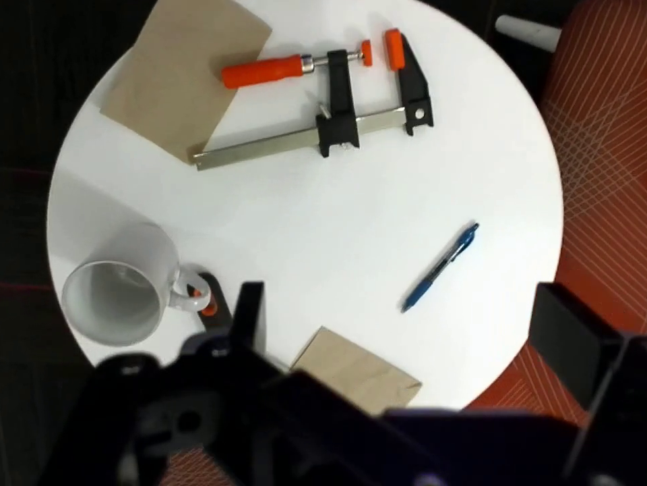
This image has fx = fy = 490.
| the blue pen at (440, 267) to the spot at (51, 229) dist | 451 mm |
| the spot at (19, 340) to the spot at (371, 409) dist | 1165 mm |
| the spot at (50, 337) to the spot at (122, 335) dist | 1100 mm |
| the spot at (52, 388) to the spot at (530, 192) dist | 1452 mm |
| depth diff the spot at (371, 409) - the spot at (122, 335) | 212 mm |
